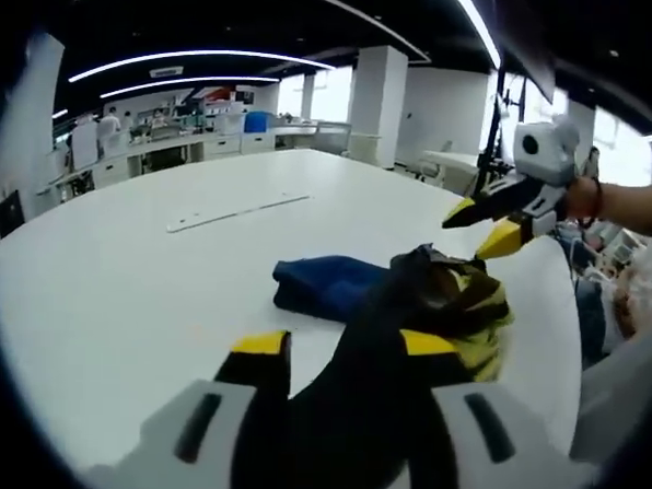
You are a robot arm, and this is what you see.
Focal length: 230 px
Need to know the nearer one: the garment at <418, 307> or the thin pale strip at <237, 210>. The garment.
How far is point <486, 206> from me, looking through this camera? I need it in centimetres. 19.0 cm.
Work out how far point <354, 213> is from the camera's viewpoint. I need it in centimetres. 43.2 cm.
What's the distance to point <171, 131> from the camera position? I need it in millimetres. 2633 mm.
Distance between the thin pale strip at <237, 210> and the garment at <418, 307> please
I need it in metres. 0.363 m.
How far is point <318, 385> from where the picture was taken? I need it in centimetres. 14.7 cm.
